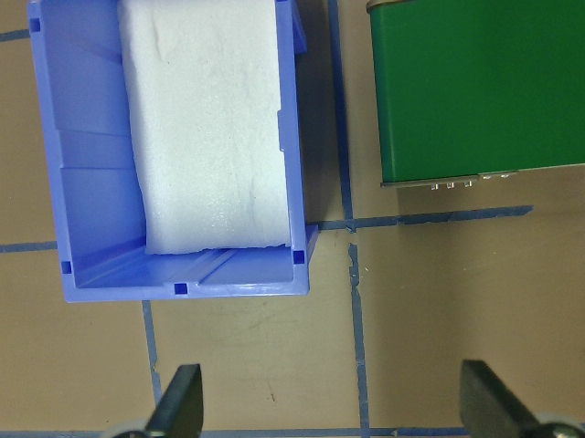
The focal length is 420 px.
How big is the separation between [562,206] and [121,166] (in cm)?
44.1

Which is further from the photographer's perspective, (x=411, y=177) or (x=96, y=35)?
(x=96, y=35)

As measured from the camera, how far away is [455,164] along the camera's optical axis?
36.2 cm

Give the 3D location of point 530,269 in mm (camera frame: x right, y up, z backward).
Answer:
(242, -50, -434)

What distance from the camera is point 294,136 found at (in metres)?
0.31

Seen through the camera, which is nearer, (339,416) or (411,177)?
(411,177)

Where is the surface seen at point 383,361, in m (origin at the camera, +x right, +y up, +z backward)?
(0.097, -0.155, -0.464)

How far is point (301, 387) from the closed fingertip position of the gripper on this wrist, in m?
0.34

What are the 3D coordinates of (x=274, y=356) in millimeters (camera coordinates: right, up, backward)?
(-23, -153, -477)

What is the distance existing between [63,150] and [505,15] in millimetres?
373

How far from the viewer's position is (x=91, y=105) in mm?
378

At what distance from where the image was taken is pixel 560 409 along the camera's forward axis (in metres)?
0.45

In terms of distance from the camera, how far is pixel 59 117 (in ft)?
1.10

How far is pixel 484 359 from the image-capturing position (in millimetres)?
451

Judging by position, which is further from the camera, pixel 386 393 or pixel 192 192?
pixel 386 393

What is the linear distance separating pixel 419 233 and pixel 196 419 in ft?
1.14

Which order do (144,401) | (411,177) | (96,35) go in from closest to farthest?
1. (411,177)
2. (96,35)
3. (144,401)

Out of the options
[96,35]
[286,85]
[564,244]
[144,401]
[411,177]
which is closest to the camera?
[286,85]

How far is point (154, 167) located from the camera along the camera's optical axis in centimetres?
43.2

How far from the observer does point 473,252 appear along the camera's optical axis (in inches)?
17.26

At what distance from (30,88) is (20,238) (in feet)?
0.57

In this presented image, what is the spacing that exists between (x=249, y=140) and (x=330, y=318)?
0.21 metres

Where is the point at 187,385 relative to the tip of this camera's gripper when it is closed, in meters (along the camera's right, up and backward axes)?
(-0.045, 0.007, 0.031)

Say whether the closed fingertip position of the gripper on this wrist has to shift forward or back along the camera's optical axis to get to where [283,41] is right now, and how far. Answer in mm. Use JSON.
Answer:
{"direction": "forward", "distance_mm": 142}

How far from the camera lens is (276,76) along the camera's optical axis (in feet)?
1.34

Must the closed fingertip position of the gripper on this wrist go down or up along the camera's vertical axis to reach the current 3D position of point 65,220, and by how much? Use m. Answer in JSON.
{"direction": "up", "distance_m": 0.058}

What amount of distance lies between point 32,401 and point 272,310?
12.93 inches
